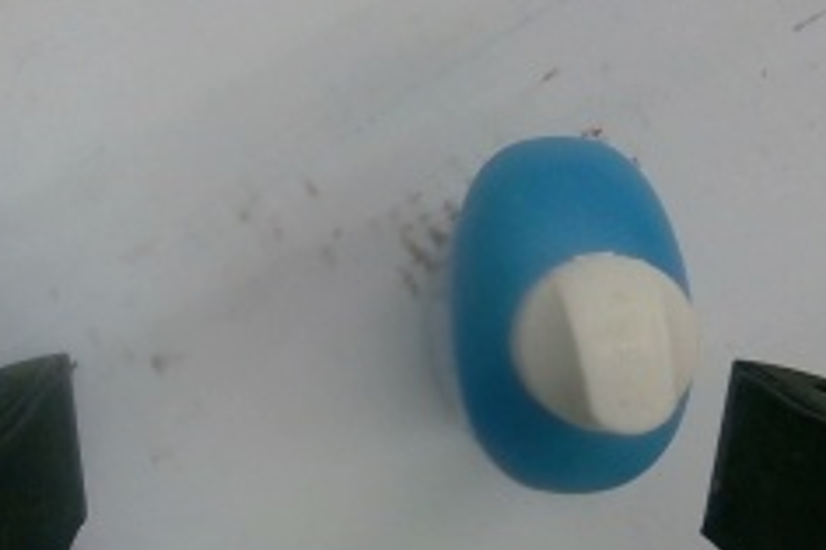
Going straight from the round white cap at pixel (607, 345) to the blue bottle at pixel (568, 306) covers 1.0 centimeters.
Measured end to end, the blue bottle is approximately 8.2 centimeters.
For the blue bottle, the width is 4.9 centimeters.
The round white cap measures 3.2 centimeters across.
